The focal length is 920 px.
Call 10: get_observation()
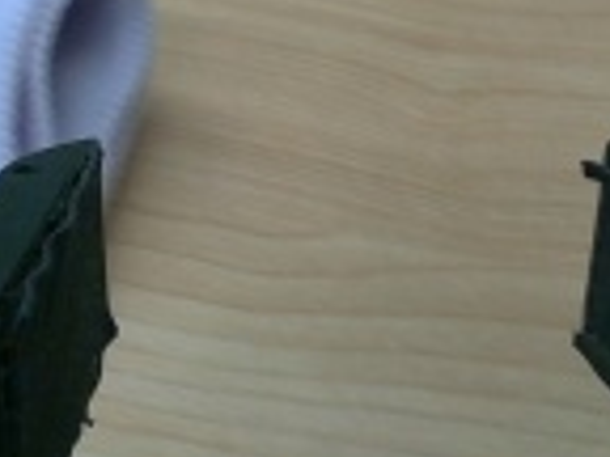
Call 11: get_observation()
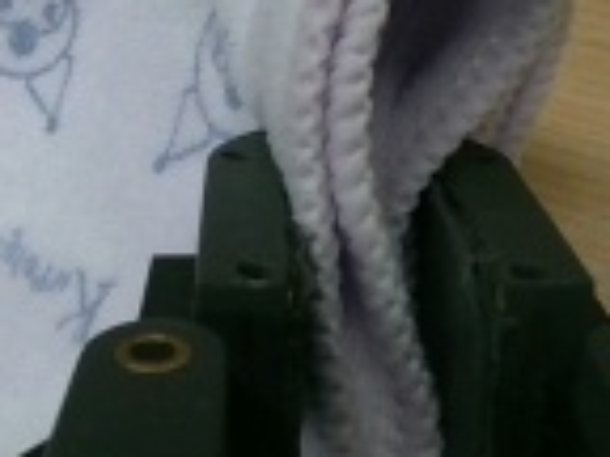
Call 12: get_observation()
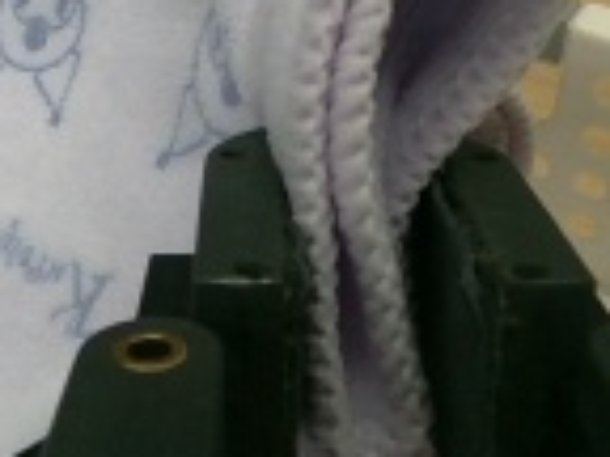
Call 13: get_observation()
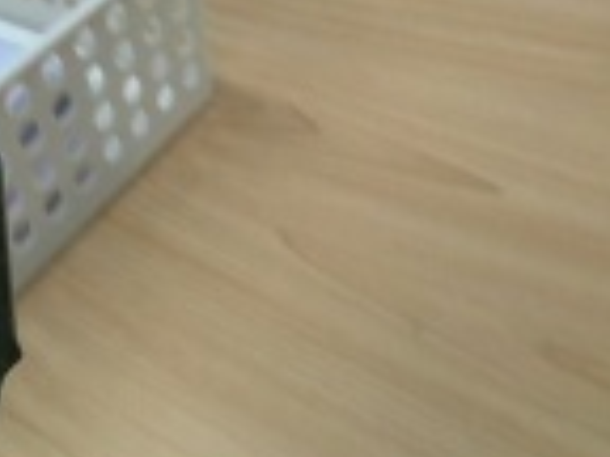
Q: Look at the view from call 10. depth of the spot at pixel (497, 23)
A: 233 mm.
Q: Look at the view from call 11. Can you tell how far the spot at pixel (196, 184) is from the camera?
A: 106 mm.
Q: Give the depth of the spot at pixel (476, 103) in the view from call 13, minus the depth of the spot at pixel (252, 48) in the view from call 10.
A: 113 mm.
